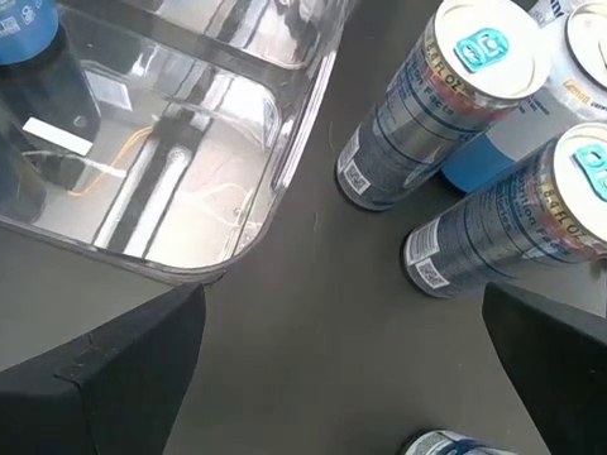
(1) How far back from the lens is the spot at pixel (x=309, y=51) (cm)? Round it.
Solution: 30 cm
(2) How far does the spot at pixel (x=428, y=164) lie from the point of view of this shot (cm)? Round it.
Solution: 21 cm
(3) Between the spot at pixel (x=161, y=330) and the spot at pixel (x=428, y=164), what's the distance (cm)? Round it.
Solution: 17 cm
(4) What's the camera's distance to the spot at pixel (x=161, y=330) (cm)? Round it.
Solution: 8 cm
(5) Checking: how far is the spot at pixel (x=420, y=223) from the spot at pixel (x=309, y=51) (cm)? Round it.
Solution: 15 cm
